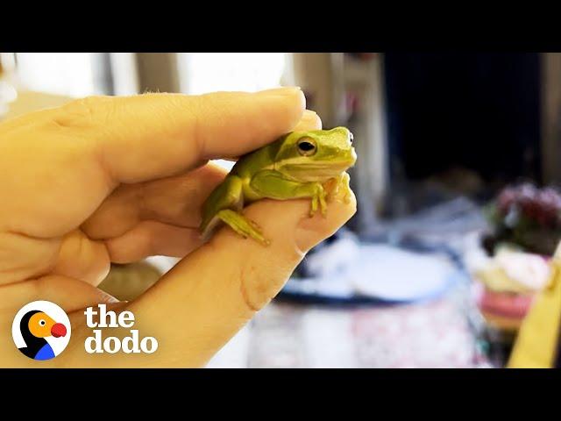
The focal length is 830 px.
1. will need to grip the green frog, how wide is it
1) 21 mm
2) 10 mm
1
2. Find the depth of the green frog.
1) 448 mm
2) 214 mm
2
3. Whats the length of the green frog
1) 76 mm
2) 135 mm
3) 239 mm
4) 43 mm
4
